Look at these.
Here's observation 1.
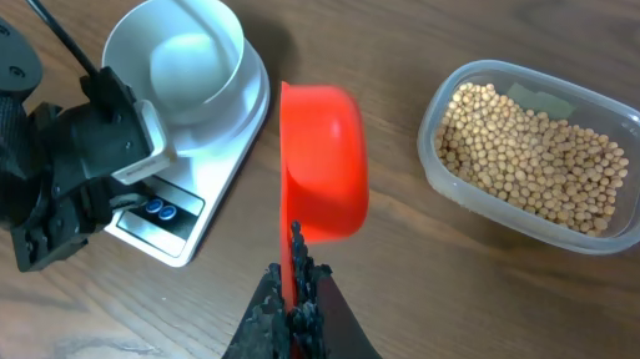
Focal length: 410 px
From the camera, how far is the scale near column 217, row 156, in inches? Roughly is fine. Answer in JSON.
{"result_in": 14}
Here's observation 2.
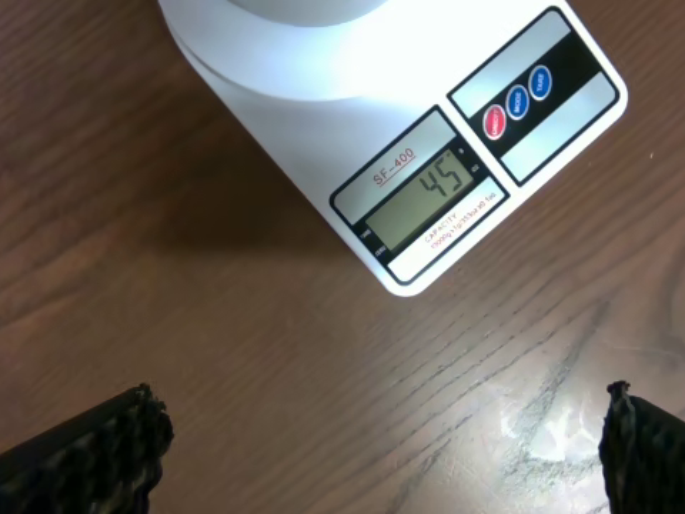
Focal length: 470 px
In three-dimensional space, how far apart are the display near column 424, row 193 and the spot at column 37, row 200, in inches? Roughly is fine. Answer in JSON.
{"result_in": 8}
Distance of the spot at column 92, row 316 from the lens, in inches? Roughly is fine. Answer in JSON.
{"result_in": 10}
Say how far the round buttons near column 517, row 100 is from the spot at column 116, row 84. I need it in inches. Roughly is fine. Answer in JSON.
{"result_in": 8}
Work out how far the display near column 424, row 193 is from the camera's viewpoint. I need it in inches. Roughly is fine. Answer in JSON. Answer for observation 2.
{"result_in": 8}
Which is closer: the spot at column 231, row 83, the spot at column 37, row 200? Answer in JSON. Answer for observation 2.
{"result": "spot at column 231, row 83"}
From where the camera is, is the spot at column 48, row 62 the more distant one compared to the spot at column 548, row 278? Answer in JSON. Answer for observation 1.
{"result": true}
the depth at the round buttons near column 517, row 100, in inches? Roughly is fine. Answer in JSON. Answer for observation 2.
{"result_in": 8}
